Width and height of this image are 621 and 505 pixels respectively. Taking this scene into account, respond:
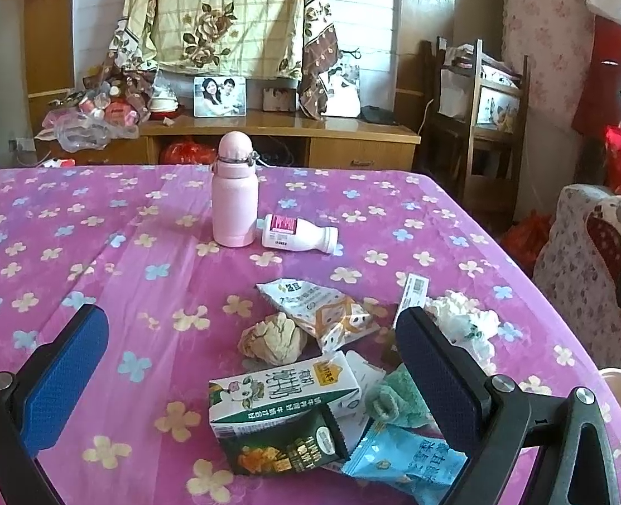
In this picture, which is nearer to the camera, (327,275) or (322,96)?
(327,275)

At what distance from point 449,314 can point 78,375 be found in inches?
14.83

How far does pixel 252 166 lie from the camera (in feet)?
1.504

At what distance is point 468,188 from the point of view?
144.8 centimetres

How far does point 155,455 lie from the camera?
0.228 meters

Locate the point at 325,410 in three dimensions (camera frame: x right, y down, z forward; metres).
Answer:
(0.015, 0.119, 0.241)

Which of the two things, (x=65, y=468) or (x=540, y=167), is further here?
(x=540, y=167)

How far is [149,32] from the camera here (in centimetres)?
121.4

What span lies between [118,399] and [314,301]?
23.6 centimetres

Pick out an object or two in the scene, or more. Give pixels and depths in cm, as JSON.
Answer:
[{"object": "brownish paper ball", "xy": [274, 339], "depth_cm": 31.9}, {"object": "small white bottle", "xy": [299, 233], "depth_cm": 49.1}, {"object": "green-and-white milk carton", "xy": [285, 391], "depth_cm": 25.4}, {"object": "pink flask", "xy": [236, 198], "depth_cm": 46.7}, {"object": "white snack wrapper", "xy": [313, 304], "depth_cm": 39.0}, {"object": "dark green carton", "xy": [285, 447], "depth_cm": 22.5}]

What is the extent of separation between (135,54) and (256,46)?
1.860 feet

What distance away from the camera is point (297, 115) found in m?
1.608

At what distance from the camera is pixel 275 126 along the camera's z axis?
1.423m

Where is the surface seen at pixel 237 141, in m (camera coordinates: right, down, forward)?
(-0.096, -0.150, 0.440)

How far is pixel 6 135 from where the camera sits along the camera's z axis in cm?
138.5

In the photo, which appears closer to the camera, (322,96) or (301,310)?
(301,310)

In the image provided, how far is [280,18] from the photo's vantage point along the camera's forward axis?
1305mm

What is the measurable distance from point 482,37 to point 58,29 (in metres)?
2.432
